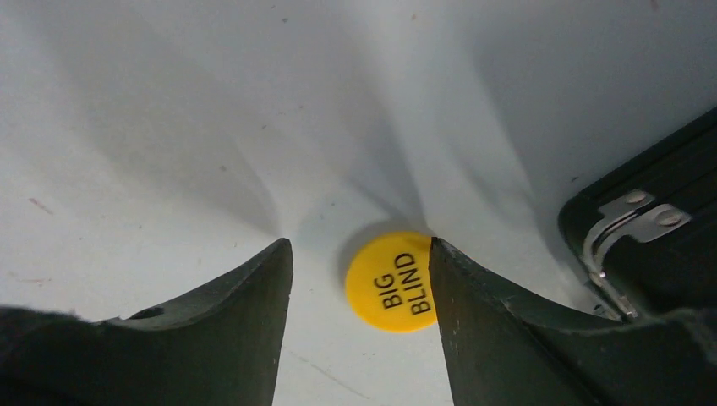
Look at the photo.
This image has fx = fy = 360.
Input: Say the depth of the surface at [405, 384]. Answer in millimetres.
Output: 189 millimetres
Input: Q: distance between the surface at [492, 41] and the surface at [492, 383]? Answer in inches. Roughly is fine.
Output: 4 inches
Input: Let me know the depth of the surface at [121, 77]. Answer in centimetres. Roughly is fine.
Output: 13 centimetres
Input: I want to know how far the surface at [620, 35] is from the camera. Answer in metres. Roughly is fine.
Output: 0.13 metres
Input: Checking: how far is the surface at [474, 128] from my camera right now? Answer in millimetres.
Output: 140 millimetres
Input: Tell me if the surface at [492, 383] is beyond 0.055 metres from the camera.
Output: yes
